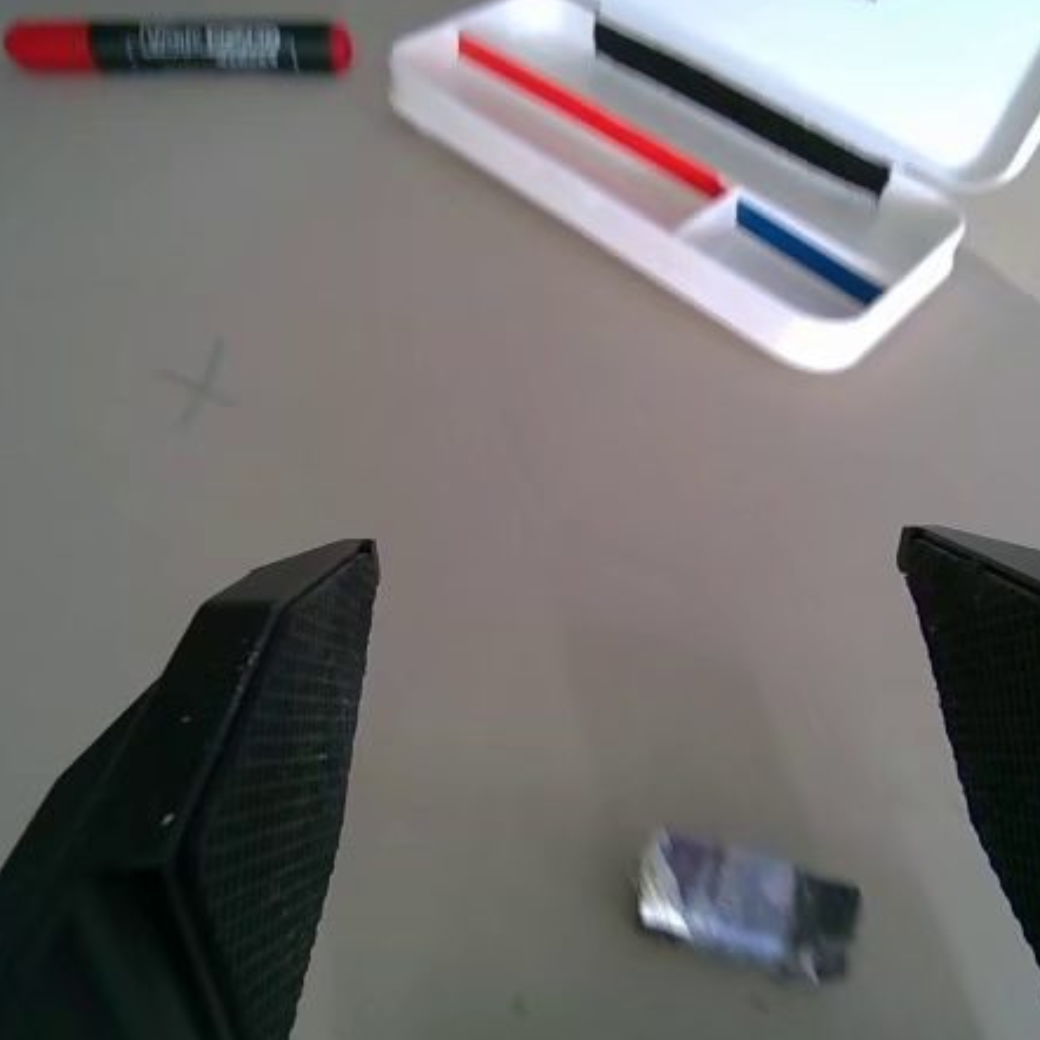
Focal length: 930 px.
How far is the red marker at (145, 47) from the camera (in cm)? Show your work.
Physical span ≈ 12.3 cm
Edge pixels: (5, 47), (351, 47)
Span in pixels = 351 - 5 = 346 px
Depth = focal length * physical span / span in pixels = 930 * 12.3 / 346 = 33.1 cm
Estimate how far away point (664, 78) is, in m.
0.35
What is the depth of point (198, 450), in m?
0.24
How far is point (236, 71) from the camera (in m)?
0.34
